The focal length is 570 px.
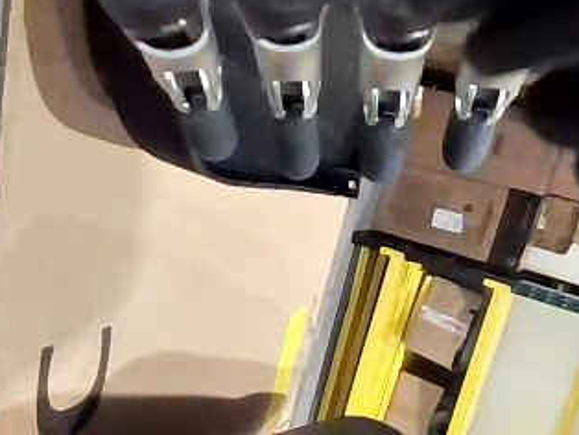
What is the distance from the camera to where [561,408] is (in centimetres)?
194.0

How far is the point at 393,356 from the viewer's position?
178.8 centimetres

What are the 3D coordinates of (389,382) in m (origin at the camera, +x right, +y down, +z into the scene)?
(0.331, 0.548, 1.809)

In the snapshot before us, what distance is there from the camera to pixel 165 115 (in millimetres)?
242

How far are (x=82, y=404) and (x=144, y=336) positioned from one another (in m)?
0.047

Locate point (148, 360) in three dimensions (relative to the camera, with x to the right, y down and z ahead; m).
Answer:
(-0.079, 0.081, 0.319)

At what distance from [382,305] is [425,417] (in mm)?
418

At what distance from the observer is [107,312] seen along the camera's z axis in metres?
0.284

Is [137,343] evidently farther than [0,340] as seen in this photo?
Yes

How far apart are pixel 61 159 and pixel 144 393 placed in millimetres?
144

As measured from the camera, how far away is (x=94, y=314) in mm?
277

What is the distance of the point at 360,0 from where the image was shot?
9.6cm

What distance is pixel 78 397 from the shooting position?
11.01 inches

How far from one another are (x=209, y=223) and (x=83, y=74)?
0.119m

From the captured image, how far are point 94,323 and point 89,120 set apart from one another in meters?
0.094

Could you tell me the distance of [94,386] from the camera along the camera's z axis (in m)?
0.287

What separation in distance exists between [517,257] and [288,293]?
144.4 centimetres

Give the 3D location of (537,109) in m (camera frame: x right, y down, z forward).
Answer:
(0.040, -0.017, 0.093)

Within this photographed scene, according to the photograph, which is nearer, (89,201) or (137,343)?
(89,201)

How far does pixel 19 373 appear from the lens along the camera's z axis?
247 millimetres
